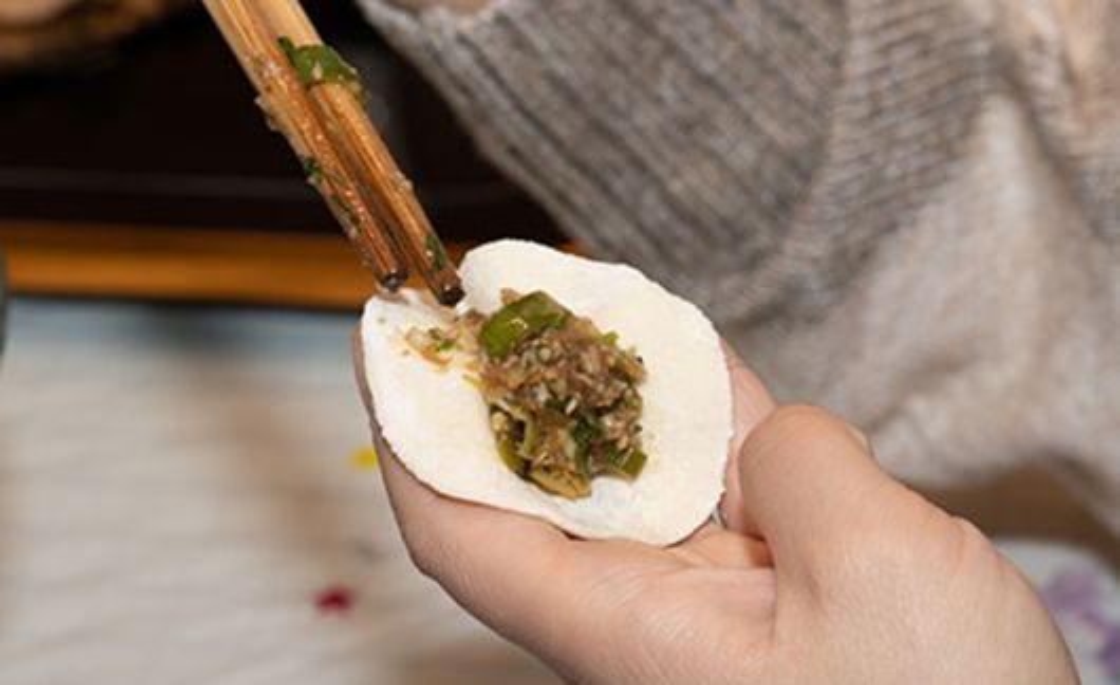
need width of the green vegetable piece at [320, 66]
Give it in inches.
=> Approximately 0.4 inches.
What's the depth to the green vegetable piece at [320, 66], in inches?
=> Approximately 22.4 inches.
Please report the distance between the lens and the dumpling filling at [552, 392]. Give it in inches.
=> Approximately 22.0 inches.
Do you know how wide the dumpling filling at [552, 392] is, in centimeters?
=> Approximately 3.3 centimeters.
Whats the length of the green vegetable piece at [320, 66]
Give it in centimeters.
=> Approximately 2.1 centimeters.
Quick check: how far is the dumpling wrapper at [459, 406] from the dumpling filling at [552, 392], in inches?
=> Approximately 0.8 inches.
